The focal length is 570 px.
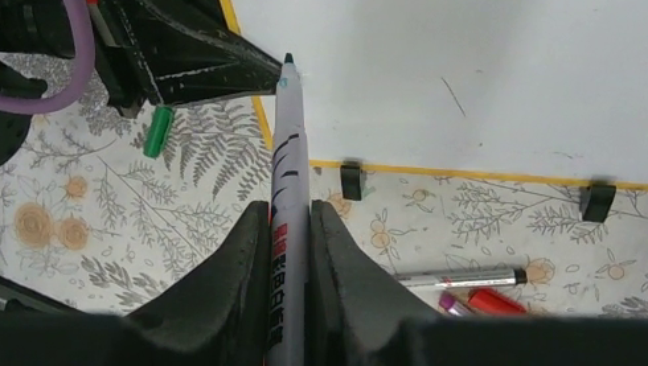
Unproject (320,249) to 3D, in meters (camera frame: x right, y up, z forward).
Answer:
(-0.001, -0.013, 0.113)

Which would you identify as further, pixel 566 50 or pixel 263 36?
pixel 263 36

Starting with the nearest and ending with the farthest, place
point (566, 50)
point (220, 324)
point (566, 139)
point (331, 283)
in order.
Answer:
point (220, 324), point (331, 283), point (566, 50), point (566, 139)

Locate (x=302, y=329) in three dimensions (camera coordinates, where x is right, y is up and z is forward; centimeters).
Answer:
(-0.4, -2.7, 10.8)

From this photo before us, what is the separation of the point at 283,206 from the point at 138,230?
35.1cm

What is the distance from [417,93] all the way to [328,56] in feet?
0.173

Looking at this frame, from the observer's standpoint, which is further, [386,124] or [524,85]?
[386,124]

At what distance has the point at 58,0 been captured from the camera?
28.5 cm

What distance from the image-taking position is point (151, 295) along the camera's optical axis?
1.505 feet

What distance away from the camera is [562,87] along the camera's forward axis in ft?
0.955

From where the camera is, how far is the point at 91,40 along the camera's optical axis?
0.683 feet

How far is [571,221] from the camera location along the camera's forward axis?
382 mm

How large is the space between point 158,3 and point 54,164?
0.816 feet

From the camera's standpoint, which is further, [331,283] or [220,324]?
[331,283]

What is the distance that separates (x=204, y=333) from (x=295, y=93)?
11.5cm

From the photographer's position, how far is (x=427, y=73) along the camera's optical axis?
300mm

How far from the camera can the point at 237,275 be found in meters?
0.097

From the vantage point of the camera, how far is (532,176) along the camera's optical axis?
1.158 ft

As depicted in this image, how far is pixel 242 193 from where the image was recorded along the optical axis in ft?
1.417

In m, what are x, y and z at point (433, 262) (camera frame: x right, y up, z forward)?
(0.075, -0.054, 0.405)

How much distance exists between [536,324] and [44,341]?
29 mm

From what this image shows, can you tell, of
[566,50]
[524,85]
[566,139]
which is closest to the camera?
[566,50]

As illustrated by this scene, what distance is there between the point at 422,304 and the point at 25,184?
47.4 cm
